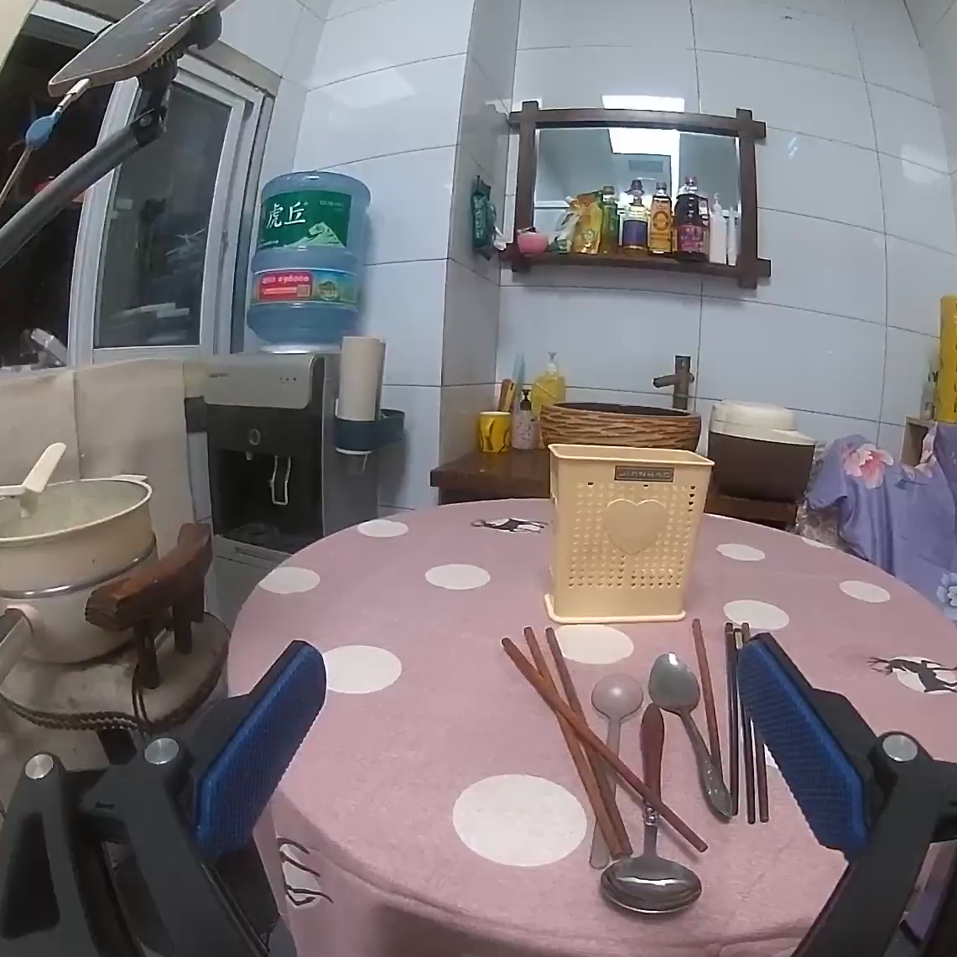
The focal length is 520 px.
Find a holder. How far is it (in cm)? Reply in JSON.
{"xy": [626, 536], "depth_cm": 44.4}
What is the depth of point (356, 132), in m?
1.040
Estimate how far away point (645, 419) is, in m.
1.037
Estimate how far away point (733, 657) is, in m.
0.396
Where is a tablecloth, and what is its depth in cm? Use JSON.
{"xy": [446, 628], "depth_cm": 43.8}
